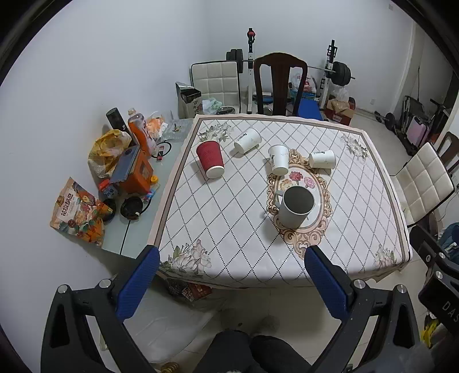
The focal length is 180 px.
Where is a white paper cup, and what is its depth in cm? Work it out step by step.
Position in the image: (278, 152)
Edge pixels: (277, 144), (280, 175)
Apparent size = sqrt((280 - 277)**2 + (175 - 144)**2) = 31 px
Actual size ~ 10.6 cm
Distance from the camera = focal length * actual size / apparent size = 180 * 10.6 / 31 = 61.5 cm
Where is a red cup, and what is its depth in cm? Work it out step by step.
Position in the image: (208, 150)
Edge pixels: (200, 162), (221, 156)
Apparent size = sqrt((221 - 200)**2 + (162 - 156)**2) = 22 px
Actual size ~ 7.3 cm
Distance from the camera = focal length * actual size / apparent size = 180 * 7.3 / 22 = 59.7 cm
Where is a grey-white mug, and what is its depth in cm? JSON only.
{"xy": [297, 203], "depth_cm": 44.0}
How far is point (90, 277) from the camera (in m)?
0.46
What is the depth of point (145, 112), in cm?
79.4
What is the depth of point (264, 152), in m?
0.66
